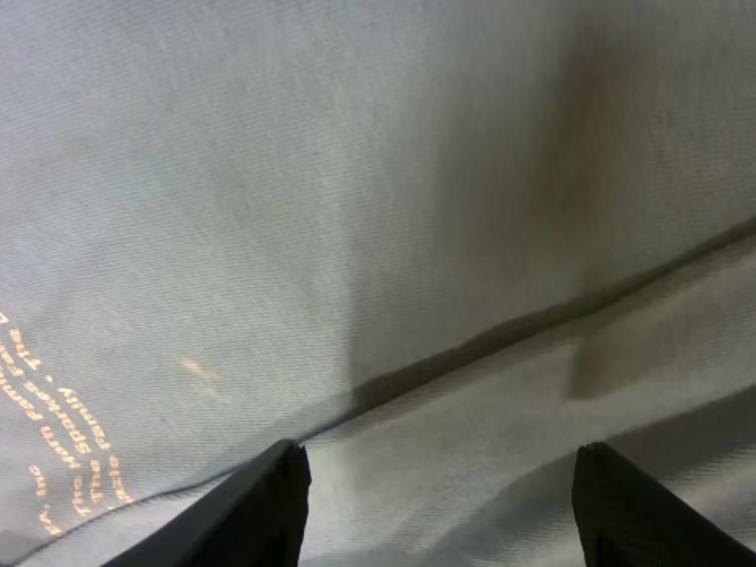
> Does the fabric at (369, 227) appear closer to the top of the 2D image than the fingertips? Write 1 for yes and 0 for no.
1
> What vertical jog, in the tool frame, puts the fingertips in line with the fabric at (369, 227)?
up 0.037 m
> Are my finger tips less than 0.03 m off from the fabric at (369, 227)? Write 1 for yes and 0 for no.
0
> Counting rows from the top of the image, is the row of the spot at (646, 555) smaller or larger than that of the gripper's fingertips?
larger
